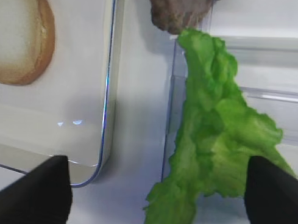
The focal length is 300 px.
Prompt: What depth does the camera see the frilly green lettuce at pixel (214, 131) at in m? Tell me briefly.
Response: 0.134 m or so.

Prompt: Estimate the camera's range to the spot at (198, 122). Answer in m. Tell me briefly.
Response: I'd say 0.136 m.

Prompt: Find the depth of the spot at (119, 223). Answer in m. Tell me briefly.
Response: Roughly 0.253 m.

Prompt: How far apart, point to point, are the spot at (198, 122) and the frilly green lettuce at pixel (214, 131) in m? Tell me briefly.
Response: approx 0.008 m

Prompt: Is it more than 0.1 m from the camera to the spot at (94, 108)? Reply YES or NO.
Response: YES

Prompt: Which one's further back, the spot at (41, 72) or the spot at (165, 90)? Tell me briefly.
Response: The spot at (41, 72) lies farther out.

